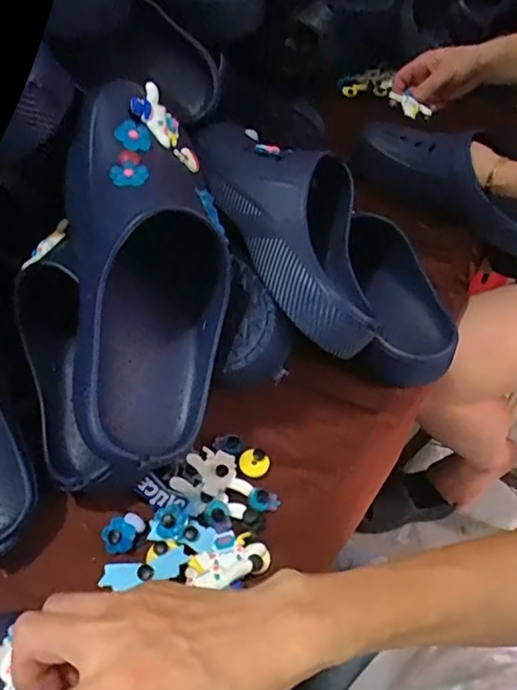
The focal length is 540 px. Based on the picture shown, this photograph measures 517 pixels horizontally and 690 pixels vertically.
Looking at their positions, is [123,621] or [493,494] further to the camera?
[493,494]

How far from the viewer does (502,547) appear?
337 mm

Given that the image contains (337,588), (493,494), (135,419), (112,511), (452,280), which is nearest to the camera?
(337,588)

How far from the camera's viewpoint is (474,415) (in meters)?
0.726

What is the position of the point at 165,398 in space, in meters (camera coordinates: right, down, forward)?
(-0.066, 0.038, 0.388)

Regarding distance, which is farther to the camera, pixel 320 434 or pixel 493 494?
pixel 493 494

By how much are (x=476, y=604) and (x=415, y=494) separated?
0.785 meters

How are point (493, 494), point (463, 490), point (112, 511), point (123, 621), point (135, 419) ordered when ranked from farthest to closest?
1. point (493, 494)
2. point (463, 490)
3. point (112, 511)
4. point (135, 419)
5. point (123, 621)

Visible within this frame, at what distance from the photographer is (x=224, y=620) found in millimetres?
262

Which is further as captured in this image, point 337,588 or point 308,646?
point 337,588

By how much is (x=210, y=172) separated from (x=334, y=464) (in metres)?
0.272

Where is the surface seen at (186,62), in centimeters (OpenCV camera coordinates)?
(-6.7, -26.4, 50.6)

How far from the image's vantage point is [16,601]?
1.248ft

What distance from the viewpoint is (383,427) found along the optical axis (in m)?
0.497

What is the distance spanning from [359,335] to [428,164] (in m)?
0.384

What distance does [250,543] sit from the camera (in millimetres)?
406

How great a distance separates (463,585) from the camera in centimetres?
30.9

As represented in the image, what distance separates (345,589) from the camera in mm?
288

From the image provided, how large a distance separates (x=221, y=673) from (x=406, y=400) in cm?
32.6

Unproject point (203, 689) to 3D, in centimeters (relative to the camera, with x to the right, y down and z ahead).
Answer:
(-2.4, 15.3, 24.1)

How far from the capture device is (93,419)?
339mm

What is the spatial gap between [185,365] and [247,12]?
1.403 ft

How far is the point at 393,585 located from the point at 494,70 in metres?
0.766
